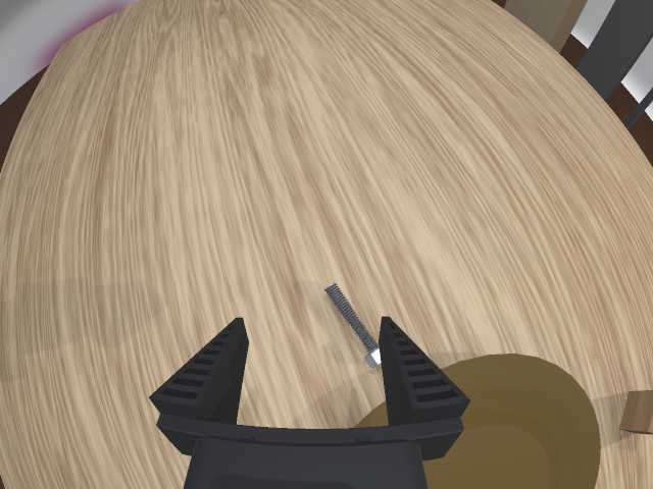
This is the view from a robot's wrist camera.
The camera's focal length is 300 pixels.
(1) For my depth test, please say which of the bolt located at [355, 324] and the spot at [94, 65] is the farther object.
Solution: spot at [94, 65]
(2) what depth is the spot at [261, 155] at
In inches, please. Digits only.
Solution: 10.2
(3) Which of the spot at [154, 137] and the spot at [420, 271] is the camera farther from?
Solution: spot at [154, 137]
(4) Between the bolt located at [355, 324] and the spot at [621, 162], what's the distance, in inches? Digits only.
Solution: 18.1
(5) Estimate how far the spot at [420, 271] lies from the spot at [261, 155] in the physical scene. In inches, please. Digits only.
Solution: 6.8
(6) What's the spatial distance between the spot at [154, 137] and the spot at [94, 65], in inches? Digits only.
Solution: 13.8
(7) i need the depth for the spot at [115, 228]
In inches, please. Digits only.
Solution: 9.3
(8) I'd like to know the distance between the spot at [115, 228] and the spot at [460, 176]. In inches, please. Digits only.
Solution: 13.0
